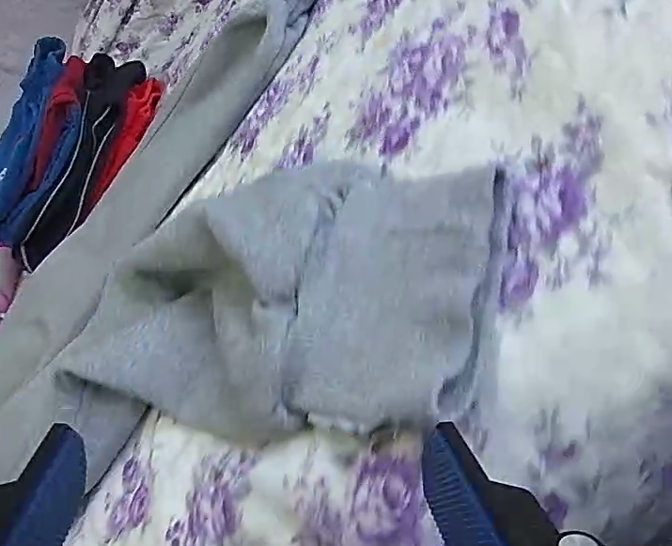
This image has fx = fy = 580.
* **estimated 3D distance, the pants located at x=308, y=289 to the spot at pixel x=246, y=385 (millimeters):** 38
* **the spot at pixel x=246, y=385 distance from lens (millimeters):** 188
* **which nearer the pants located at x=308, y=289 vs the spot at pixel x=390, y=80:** pants located at x=308, y=289
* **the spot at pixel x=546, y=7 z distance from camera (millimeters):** 184
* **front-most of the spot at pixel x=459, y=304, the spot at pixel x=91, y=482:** spot at pixel x=459, y=304
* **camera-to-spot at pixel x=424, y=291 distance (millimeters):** 177
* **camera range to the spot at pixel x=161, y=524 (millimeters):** 228
